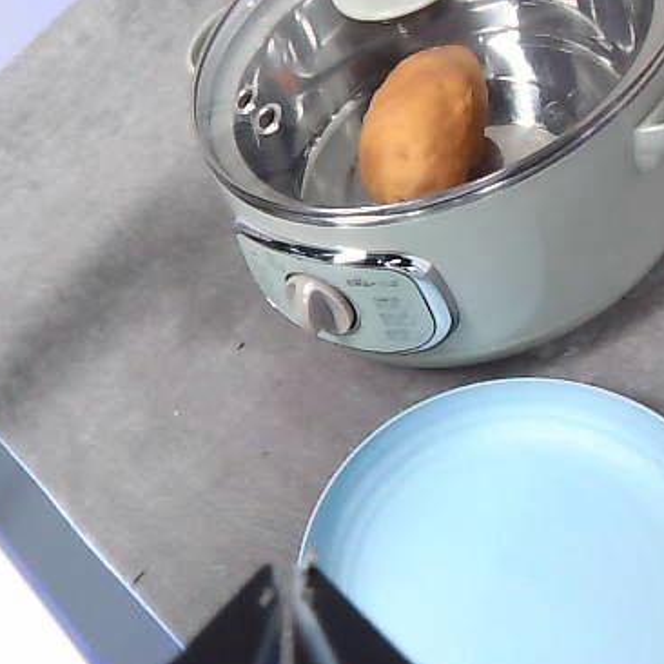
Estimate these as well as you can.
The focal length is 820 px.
the potato located at (421, 144) sideways correction = right 6.7 centimetres
the lid located at (292, 71) vertical misalignment, end effector frame = up 9.2 centimetres
fingers to the handle located at (655, 140) forward along the gripper's pointing direction = 23.5 centimetres
jaw alignment to the handle located at (655, 140) = right 14.8 centimetres; up 6.0 centimetres
the plate located at (534, 534) horizontal side vs hand = right
camera range to the plate located at (534, 534) = 38.8 centimetres
the lid located at (292, 71) offset left or right of the gripper = right 0.3 centimetres
